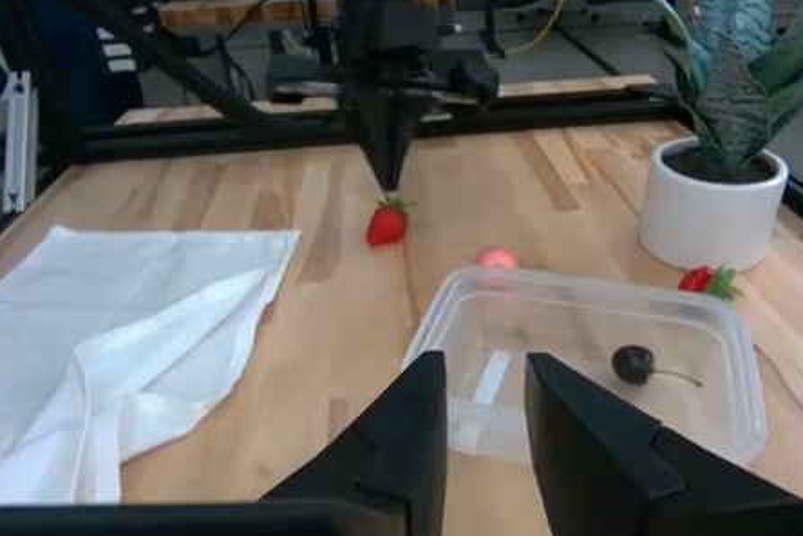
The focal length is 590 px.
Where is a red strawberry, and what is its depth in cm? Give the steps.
Position in the image: (387, 221)
Edges: (381, 245), (397, 197)
Apparent size = √((397 − 381)² + (245 − 197)²) = 51 px
Physical size ≈ 4.4 cm
Depth = focal length × physical size / apparent size = 590 × 4.4 / 51 = 50.9 cm
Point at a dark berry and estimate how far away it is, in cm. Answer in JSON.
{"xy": [633, 359], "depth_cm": 34.7}
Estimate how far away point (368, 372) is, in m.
0.378
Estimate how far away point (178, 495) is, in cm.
30.4
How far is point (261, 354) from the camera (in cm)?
39.4
